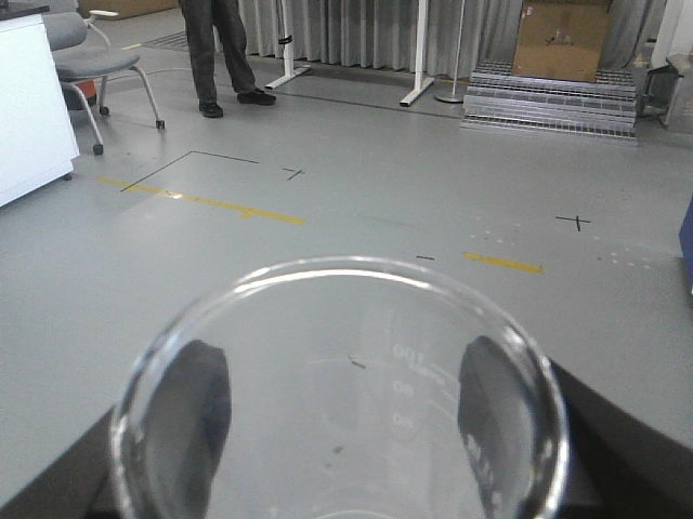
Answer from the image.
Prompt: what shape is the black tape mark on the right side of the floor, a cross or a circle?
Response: cross

Prompt: So how far away from us is pixel (641,28) in this picture (metres)? Digits only.
Response: 3.54

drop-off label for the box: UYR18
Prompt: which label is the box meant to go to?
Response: UYR18

Prompt: Could you tell me how far apart pixel (397,451) and the chair at (97,65) really are (metres)? Digits only.
Response: 3.12

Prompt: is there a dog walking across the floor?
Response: no, there isn't

Prompt: How far is the chair at (97,65) from me, looking through this camera (metres)? Digits only.
Response: 2.81

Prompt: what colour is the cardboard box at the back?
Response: brown

